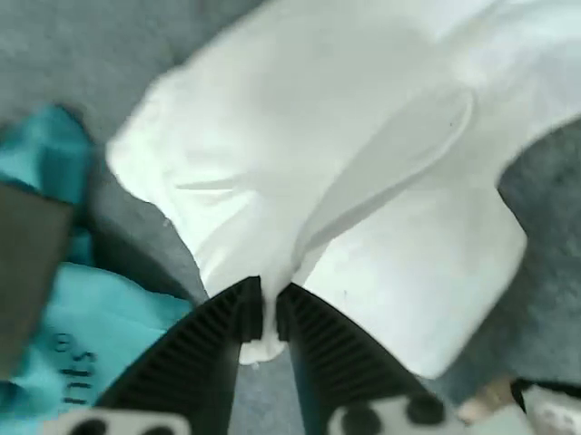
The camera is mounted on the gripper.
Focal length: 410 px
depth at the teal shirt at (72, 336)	24.0 centimetres
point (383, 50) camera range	20.6 centimetres
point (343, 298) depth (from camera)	22.8 centimetres
